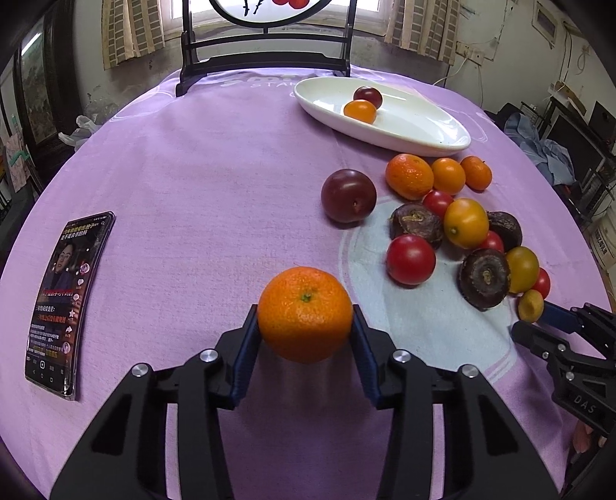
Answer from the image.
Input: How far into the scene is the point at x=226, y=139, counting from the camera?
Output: 0.228 m.
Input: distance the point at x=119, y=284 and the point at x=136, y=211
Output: 0.071 m.
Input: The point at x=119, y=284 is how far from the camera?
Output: 0.127 m.
